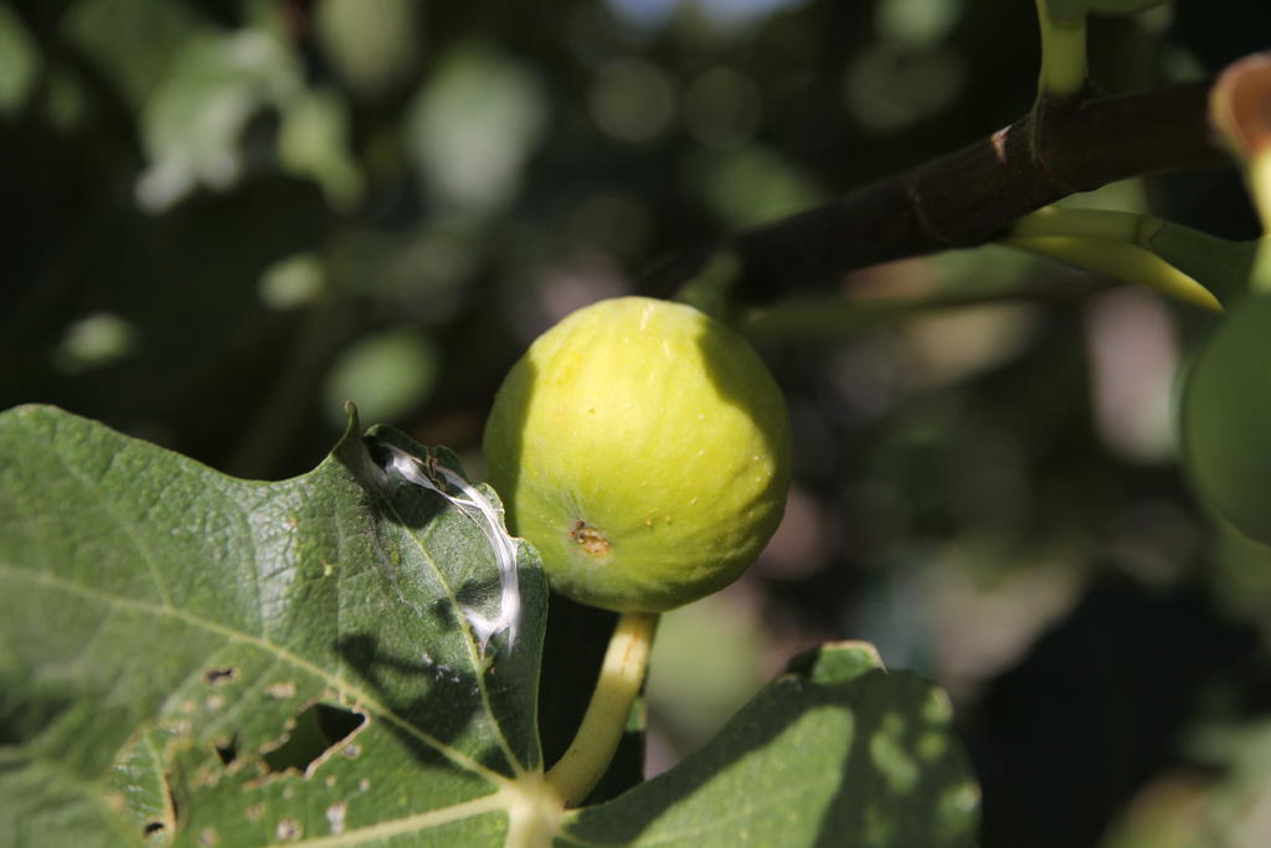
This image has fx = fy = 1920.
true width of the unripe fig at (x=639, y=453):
0.04 meters.
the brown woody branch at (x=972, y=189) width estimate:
0.01 meters.
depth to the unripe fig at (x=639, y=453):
0.23 meters.
